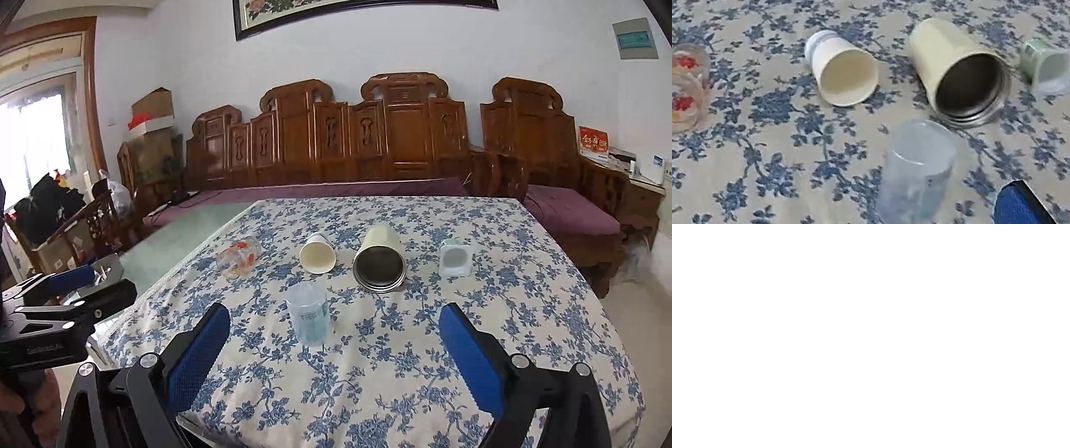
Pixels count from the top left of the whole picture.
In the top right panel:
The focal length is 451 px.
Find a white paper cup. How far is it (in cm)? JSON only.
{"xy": [844, 70], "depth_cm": 50.1}
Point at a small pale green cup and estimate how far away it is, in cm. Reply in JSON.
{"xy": [1045, 66], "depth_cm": 51.6}
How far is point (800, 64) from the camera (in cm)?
59.1
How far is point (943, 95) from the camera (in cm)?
49.7
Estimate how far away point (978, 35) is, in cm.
66.7
